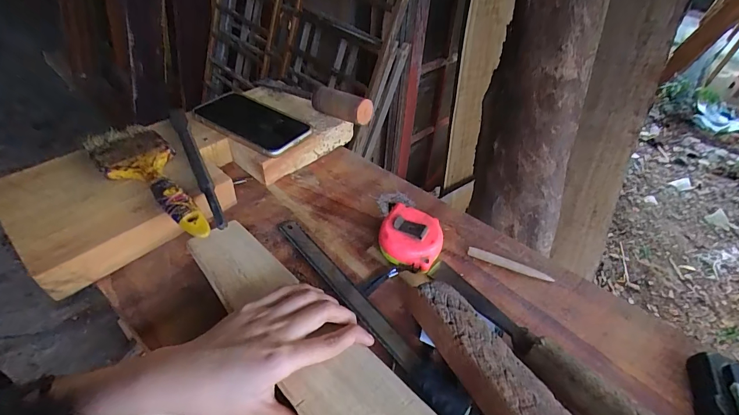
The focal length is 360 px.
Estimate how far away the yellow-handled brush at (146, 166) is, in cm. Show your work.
Opposite edges: (84, 142), (210, 229)
True size across the line of sight ~ 15.9 cm
Size in the image = sqrt((210 - 84)**2 + (229 - 142)**2) = 153 px
Depth = focal length * true size / size in the image = 360 * 15.9 / 153 = 37.4 cm
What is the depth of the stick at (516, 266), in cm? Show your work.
Opposite edges: (467, 250), (554, 280)
True size across the line of sight ~ 9.7 cm
Size in the image = sqrt((554 - 467)**2 + (280 - 250)**2) = 92 px
Depth = focal length * true size / size in the image = 360 * 9.7 / 92 = 38.0 cm
